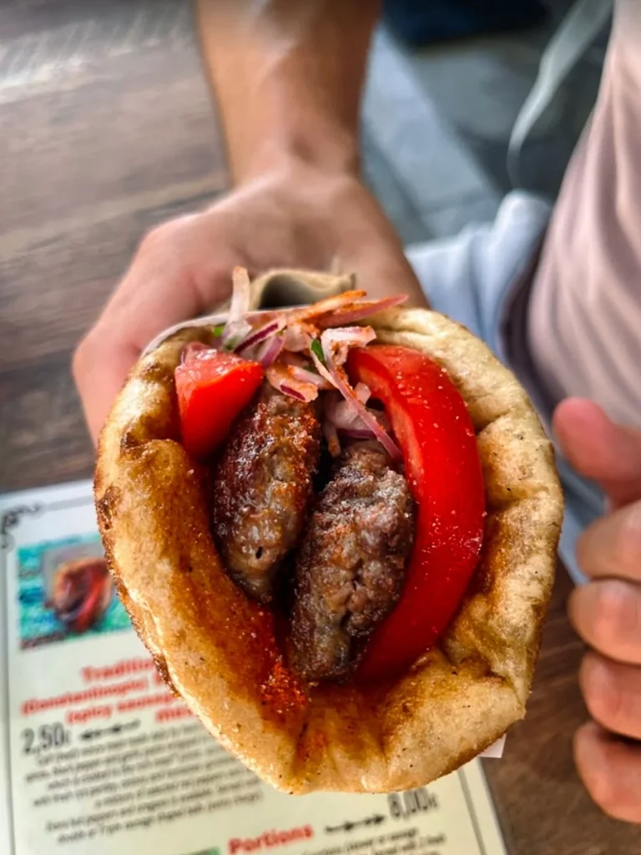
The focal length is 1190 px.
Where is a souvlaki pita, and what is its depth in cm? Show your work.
Location: (334, 533)
Endpoints: (236, 273), (428, 781)
Size in pixels = sqrt((428 - 236)^2 + (781 - 273)^2) = 543 px
Actual size: about 11.6 cm
Distance = focal length * actual size / size in pixels = 1190 * 11.6 / 543 = 25.4 cm
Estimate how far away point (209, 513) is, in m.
0.261
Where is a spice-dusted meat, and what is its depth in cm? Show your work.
Location: (350, 562)
Endpoints: (318, 678), (381, 447)
Size in pixels = sqrt((381 - 318)^2 + (678 - 447)^2) = 239 px
Actual size: about 5.0 cm
Distance = focal length * actual size / size in pixels = 1190 * 5.0 / 239 = 24.9 cm
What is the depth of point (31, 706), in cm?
31.8
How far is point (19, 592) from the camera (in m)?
0.339
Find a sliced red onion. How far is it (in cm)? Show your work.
Location: (341, 383)
Endpoints: (329, 330), (392, 458)
Size in pixels = sqrt((392 - 329)^2 + (458 - 330)^2) = 143 px
Actual size: about 3.3 cm
Distance = focal length * actual size / size in pixels = 1190 * 3.3 / 143 = 27.5 cm
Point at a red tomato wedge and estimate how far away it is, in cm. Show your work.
Location: (434, 496)
Endpoints: (424, 355), (426, 650)
Size in pixels = sqrt((426 - 424)^2 + (650 - 355)^2) = 295 px
Actual size: about 6.3 cm
Distance = focal length * actual size / size in pixels = 1190 * 6.3 / 295 = 25.4 cm
